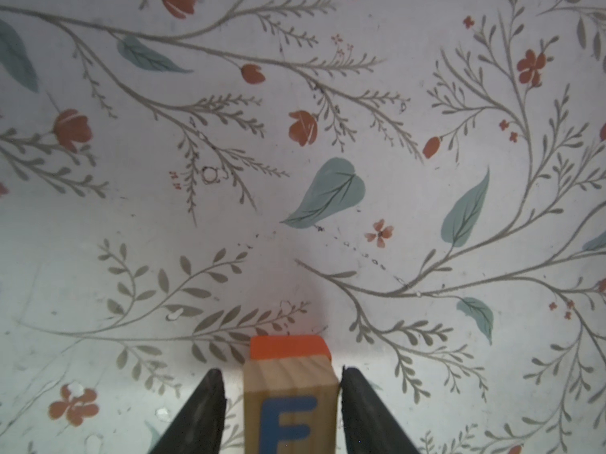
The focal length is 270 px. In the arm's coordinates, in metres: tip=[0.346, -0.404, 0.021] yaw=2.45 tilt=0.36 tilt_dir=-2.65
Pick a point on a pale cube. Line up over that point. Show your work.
Pale cube: pixel (289, 422)
Where the gripper would land: (284, 385)
Error right in the picture ≈ 0.000 m
Error up in the picture ≈ -0.003 m
Picture right, in the arm's axes = (cos(yaw), sin(yaw)) = (cos(2.45), sin(2.45)) = (-0.770, 0.638)
Picture up, in the arm's axes = (-sin(yaw), cos(yaw)) = (-0.638, -0.770)
Move = error right * picture right + error up * picture up = 0.000 * (-0.770, 0.638) + (-0.003) * (-0.638, -0.770) = (0.002, 0.002) m
Target = tip + move = (0.346, -0.404) + (0.002, 0.002) = (0.348, -0.402) m
Distance to move = sqrt(0.002^2 + 0.002^2) = 0.003 m
Lined up to begin with (within 0.02 m)? 0.003 < 0.02, so yes
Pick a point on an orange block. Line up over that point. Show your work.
Orange block: pixel (287, 347)
Where the gripper would land: (284, 385)
Error right in the picture ≈ 0.002 m
Error up in the picture ≈ 0.008 m
Picture right, in the arm's axes = (cos(yaw), sin(yaw)) = (cos(2.45), sin(2.45)) = (-0.770, 0.638)
Picture up, in the arm's axes = (-sin(yaw), cos(yaw)) = (-0.638, -0.770)
Move = error right * picture right + error up * picture up = 0.002 * (-0.770, 0.638) + 0.008 * (-0.638, -0.770) = (-0.007, -0.005) m
Target = tip + move = (0.346, -0.404) + (-0.007, -0.005) = (0.339, -0.409) m
Distance to move = sqrt((-0.007)^2 + (-0.005)^2) = 0.009 m
Lined up to begin with (within 0.02 m)? 0.009 < 0.02, so yes
